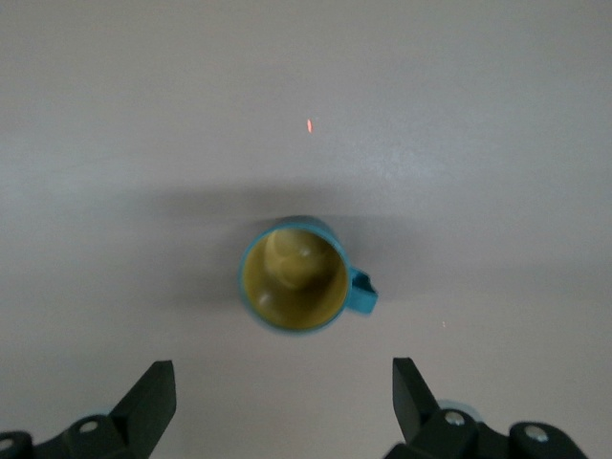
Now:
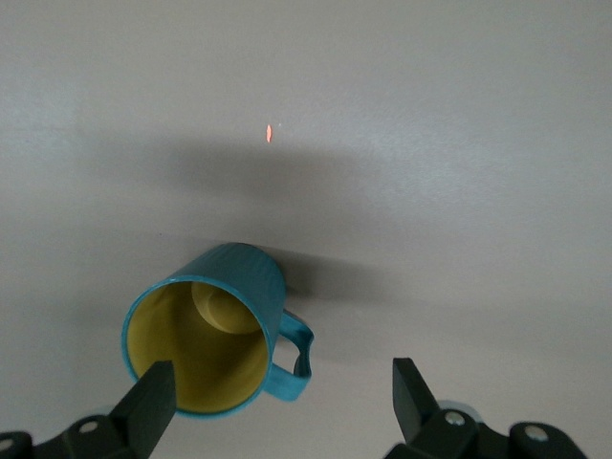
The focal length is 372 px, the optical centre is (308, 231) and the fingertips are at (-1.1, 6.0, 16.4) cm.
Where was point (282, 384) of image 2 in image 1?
[360, 304]
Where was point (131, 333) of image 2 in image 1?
[243, 281]
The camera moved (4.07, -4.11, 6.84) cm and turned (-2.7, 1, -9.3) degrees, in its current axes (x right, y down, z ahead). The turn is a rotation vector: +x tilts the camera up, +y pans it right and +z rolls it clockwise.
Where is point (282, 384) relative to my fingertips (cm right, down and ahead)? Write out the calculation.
In image 1: (360, 304)
Lens distortion: small
Corrected for the turn = (360, 304) rotated by (2.7, -1, 9.3) degrees = (342, 293)
Disparity in y = 293 - 384 = -91 px
Pixels from centre = 293 - 231 = 62 px
Depth = (focal length * move down - pixels from centre * move ahead) / disparity = (372 * (-4.11) - 62 * 6.84) / (-91) = (-1528.92 - 424.08) / (-91) = -1953 / (-91) = 21.5 cm
Right of the camera = (x - centre x) * depth / focal length = (282 - 308) * 21.5 / 372 = -1.5 cm
Down from the camera = (y - centre y) * depth / focal length = (384 - 231) * 21.5 / 372 = 8.8 cm
From the fingertips = (right, down, depth) - fingertips = (-1.5, 8.8, 21.5) - (-1.1, 6.0, 16.4) = (-0.4, 2.8, 5.1) cm
Would the fingertips close on that exact spot? no
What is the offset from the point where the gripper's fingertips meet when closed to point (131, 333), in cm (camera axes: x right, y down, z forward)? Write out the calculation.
In image 1: (243, 281)
Lens distortion: small
Corrected for the turn = (243, 281) rotated by (2.7, -1, 9.3) degrees = (231, 252)
Disparity in x = 231 - 131 = 100 px
Pixels from centre = 231 - 308 = -77 px
Depth = (focal length * move right - pixels from centre * move ahead) / disparity = (372 * 4.07 - (-77) * 6.84) / 100 = (1514.04 - (-526.68)) / 100 = 2040.72 / 100 = 20.4 cm
Right of the camera = (x - centre x) * depth / focal length = (131 - 308) * 20.4 / 372 = -9.7 cm
Down from the camera = (y - centre y) * depth / focal length = (333 - 231) * 20.4 / 372 = 5.6 cm
From the fingertips = (right, down, depth) - fingertips = (-9.7, 5.6, 20.4) - (-1.1, 6.0, 16.4) = (-8.6, -0.4, 4.0) cm
Would the fingertips close on that exact spot? no
